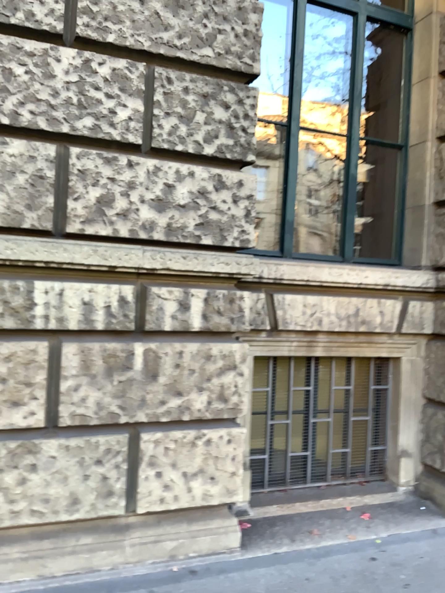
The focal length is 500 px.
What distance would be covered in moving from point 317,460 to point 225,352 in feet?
4.77

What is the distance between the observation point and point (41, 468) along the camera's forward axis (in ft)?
8.43

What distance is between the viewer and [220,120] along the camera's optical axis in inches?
114

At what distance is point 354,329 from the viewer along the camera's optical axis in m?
3.61

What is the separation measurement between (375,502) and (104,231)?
2.72m

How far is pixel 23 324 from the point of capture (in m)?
2.54

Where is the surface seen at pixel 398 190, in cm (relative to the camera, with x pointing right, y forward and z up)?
(144, 402, 81)

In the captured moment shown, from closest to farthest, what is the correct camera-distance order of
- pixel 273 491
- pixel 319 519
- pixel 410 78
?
pixel 319 519 < pixel 273 491 < pixel 410 78

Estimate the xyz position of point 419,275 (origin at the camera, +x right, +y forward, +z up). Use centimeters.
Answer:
(149, 373, 11)

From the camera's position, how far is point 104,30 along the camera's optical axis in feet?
8.65

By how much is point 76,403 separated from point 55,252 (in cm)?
81

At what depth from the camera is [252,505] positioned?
133 inches

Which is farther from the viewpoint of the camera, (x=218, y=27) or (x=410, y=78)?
(x=410, y=78)

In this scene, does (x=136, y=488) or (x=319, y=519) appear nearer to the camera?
(x=136, y=488)

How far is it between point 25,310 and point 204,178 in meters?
1.22

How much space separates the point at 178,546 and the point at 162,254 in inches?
65.2

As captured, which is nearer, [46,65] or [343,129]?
[46,65]

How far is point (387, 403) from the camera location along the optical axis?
3.95m

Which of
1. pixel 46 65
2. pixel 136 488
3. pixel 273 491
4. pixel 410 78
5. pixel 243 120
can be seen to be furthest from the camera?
pixel 410 78

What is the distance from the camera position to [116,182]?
8.78ft

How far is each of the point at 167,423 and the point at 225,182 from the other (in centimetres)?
143

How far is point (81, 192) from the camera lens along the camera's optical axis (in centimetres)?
261

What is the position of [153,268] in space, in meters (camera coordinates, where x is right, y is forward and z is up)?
(-0.38, 2.74, 0.12)
